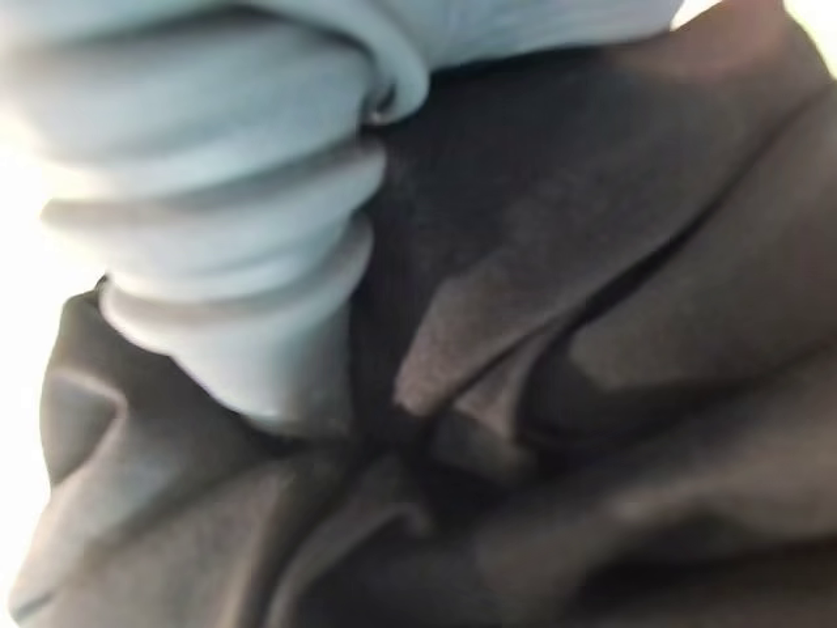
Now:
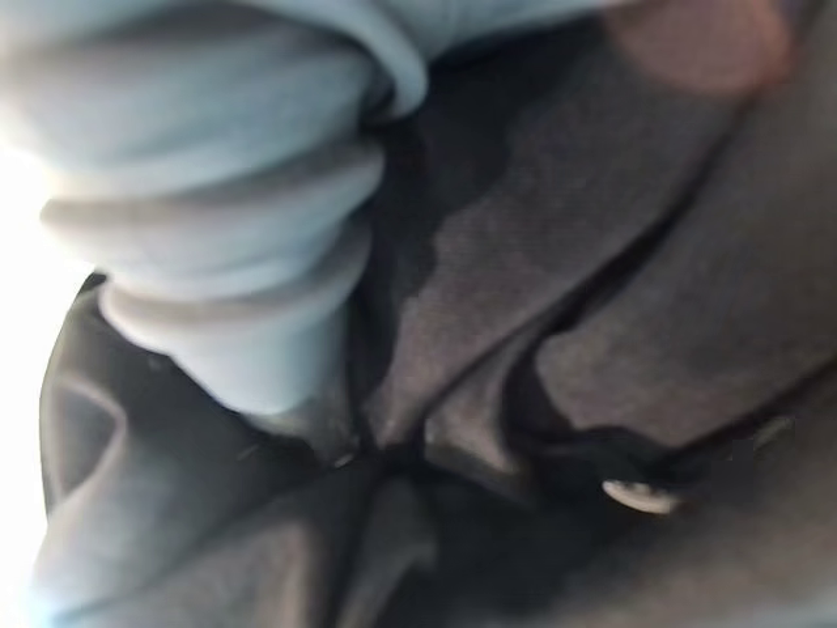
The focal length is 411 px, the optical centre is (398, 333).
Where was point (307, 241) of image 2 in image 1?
moved
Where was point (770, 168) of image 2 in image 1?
out of view
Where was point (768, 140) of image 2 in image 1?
out of view
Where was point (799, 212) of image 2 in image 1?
out of view
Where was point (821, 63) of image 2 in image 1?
out of view
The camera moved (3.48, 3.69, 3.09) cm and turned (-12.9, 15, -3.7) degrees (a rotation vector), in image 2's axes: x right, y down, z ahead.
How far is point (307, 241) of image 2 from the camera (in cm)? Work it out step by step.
In image 1: it moved, so can't triangulate
Depth by eye ≈ 6.7 cm
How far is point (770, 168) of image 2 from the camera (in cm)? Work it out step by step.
In image 1: out of view, so can't triangulate
Depth by eye ≈ 7.7 cm
